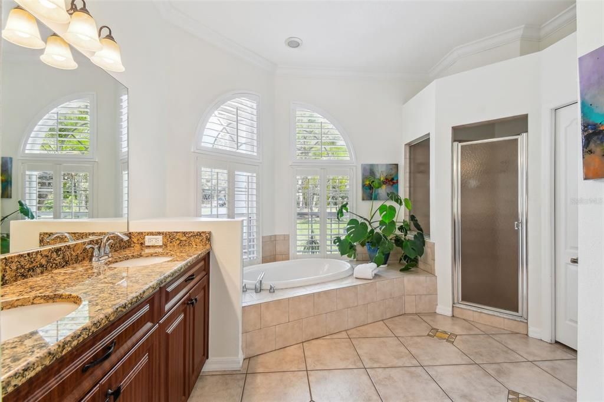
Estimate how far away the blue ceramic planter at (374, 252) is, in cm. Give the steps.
Opposite edges: (365, 246), (389, 258)
Real span ≈ 30.9 cm
Span in pixels = √((389 - 365)² + (258 - 246)²) = 27 px
Focal length ≈ 300 px
Depth = focal length × real span / span in pixels = 300 × 30.9 / 27 = 343.3 cm
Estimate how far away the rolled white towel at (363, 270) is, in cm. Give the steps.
Opposite edges: (353, 270), (377, 270)
Real span ≈ 24.7 cm
Span in pixels = 377 - 353 = 24 px
Depth = focal length × real span / span in pixels = 300 × 24.7 / 24 = 308.8 cm
